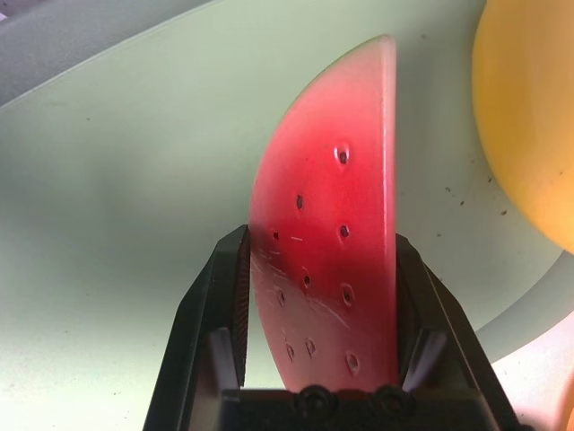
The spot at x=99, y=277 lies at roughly 13.9 centimetres from the camera.
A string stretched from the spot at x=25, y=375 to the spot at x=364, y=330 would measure 14.8 centimetres.
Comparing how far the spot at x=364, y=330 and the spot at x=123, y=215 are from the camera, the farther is the spot at x=123, y=215.
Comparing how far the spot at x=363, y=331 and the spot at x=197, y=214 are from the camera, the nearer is the spot at x=363, y=331.
